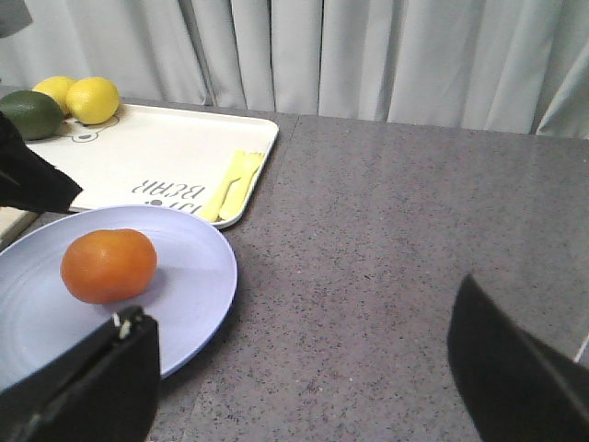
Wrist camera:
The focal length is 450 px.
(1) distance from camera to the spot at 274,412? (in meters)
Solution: Roughly 0.336 meters.
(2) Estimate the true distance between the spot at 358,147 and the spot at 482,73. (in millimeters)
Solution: About 212 millimeters apart.
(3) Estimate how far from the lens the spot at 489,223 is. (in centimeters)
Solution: Looks like 52.1 centimeters.
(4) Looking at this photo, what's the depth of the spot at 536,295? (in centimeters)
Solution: I'd say 43.5 centimeters.
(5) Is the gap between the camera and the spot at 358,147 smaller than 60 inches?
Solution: Yes.
